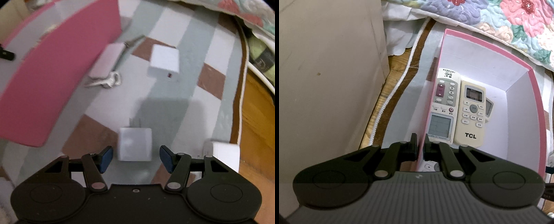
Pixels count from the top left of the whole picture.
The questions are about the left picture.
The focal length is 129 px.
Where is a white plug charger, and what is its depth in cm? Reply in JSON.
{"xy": [135, 144], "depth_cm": 13.3}
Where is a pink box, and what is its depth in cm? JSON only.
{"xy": [57, 76], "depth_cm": 14.6}
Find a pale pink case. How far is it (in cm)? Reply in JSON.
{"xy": [108, 60], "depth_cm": 20.1}
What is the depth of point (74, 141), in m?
0.18
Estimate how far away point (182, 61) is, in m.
0.22
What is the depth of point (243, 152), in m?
0.17
